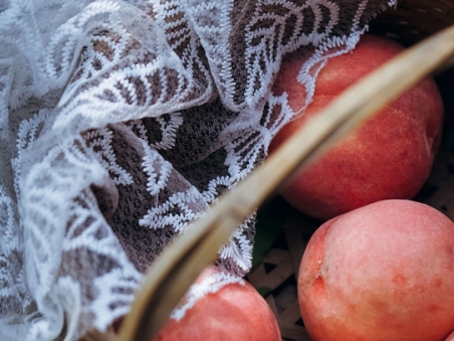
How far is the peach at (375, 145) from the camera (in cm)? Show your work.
Opposite edges: (403, 48), (293, 207)
Physical size ~ 7.4 cm
Size in the image = sqrt((403 - 293)**2 + (207 - 48)**2) = 193 px
Focal length ~ 1750 px
Distance = focal length * physical size / size in the image = 1750 * 7.4 / 193 = 67.1 cm
